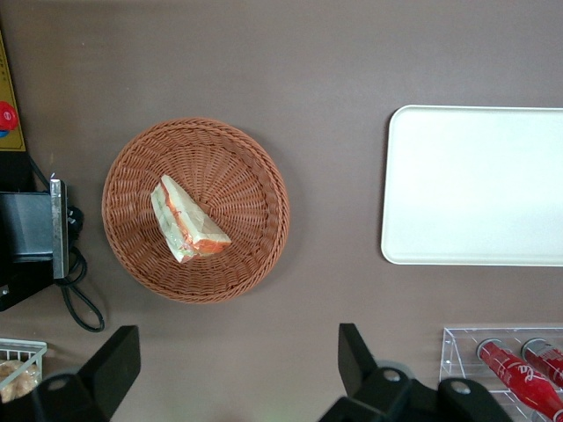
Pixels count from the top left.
What is the true 3D distance from the spot at pixel 252,307 to the spot at pixel 91,28? Answer in a sentence.
A straight line from the spot at pixel 252,307 to the spot at pixel 91,28 would be 52.8cm long.
Measure how far the spot at pixel 127,249 and the spot at pixel 208,216 are from each other. Answer in a sentence.
The 3D distance between the spot at pixel 127,249 and the spot at pixel 208,216 comes to 14.0cm.
How far away does the spot at pixel 208,216 sit from the point where this was shot? Answer in a sentence.
The z-distance from the camera to the spot at pixel 208,216 is 55.4cm.
What is the depth value of the spot at pixel 26,165? Answer in a sentence.
Measured from the camera, the spot at pixel 26,165 is 55.7cm away.
At what distance from the camera does the spot at pixel 127,249 appear? Answer in a sentence.
From where the picture was taken, the spot at pixel 127,249 is about 55.1cm away.
Can you tell if the spot at pixel 334,192 is more than 30cm away from the camera?
Yes
Say how far the spot at pixel 356,311 is from the spot at pixel 26,165. Answer in a sentence.
Between the spot at pixel 356,311 and the spot at pixel 26,165, the distance is 61.4cm.
Please report the distance between the lens and the spot at pixel 252,307. Answer in a sentence.
The camera is separated from the spot at pixel 252,307 by 61.7cm.
